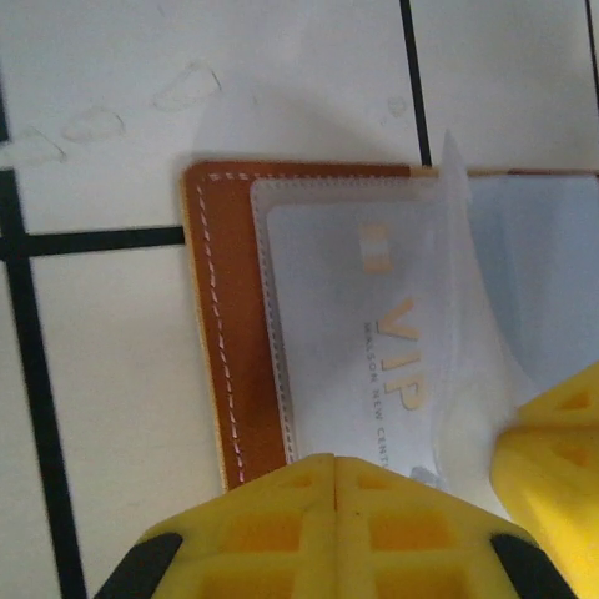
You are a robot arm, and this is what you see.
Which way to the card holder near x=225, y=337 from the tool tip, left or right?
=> left
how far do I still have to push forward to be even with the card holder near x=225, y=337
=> 0.017 m
